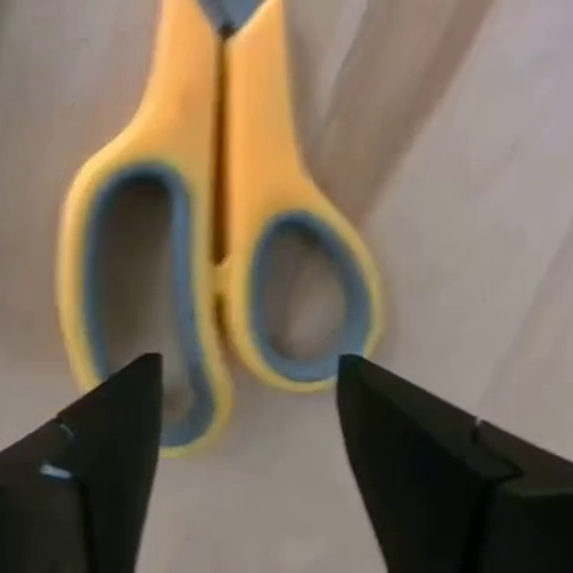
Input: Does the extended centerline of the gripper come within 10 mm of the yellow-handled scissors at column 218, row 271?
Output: no
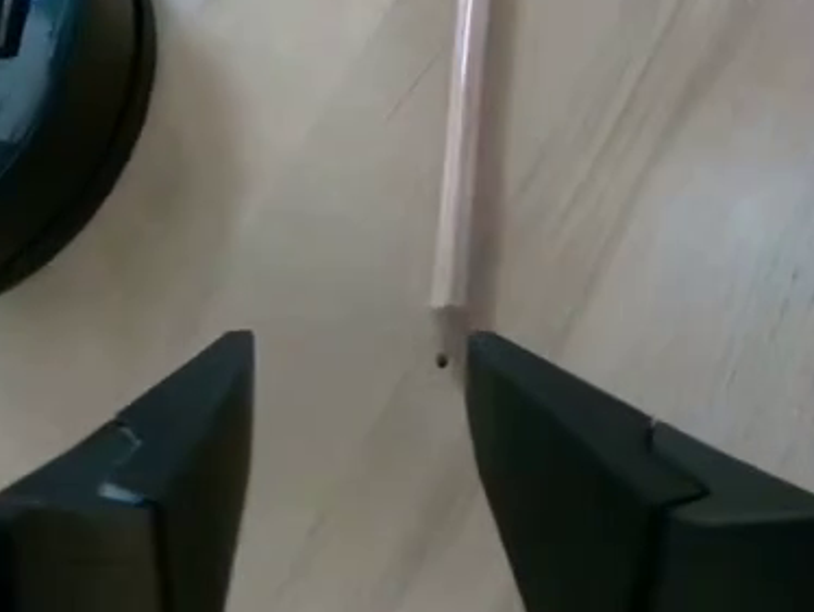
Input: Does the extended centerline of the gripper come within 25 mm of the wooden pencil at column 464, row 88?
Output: no
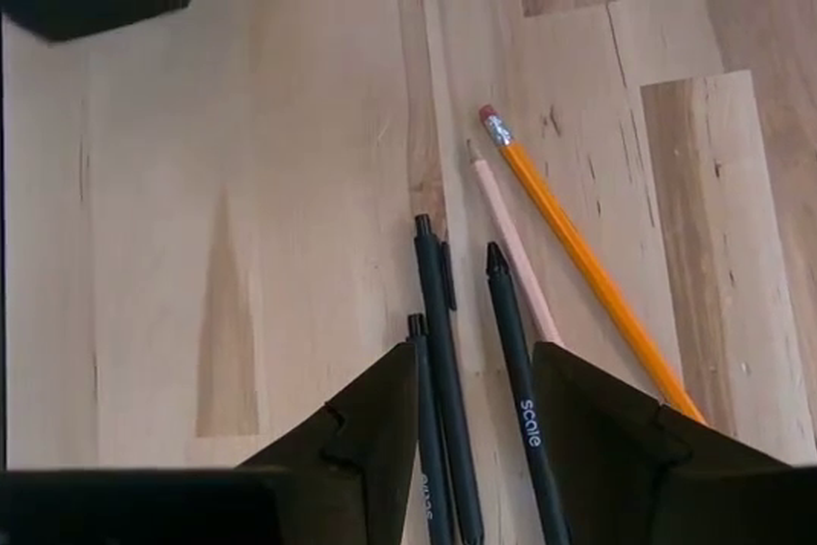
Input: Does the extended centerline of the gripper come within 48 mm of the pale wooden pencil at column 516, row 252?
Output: yes
